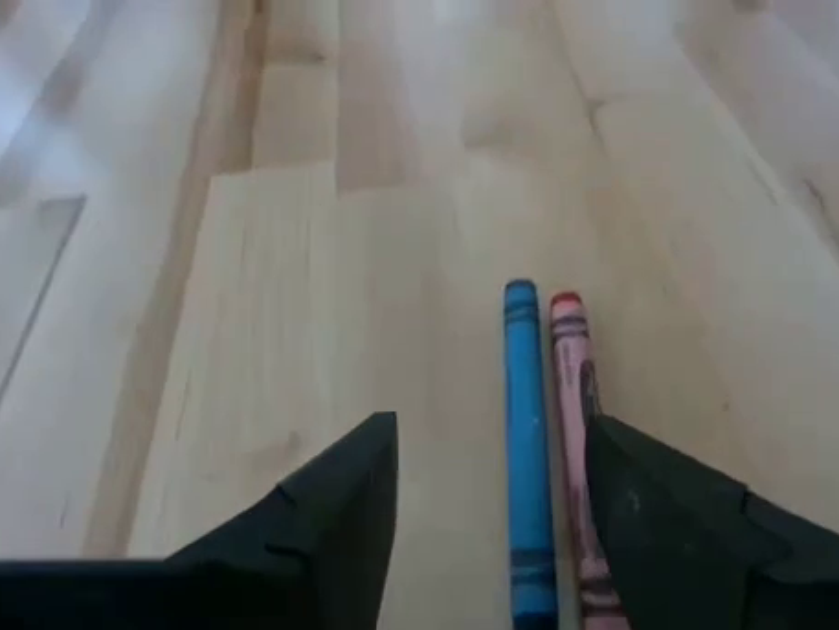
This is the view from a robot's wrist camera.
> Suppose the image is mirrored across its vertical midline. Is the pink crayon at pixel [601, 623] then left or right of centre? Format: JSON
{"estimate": "left"}
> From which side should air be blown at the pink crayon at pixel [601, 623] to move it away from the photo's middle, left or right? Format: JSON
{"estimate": "left"}
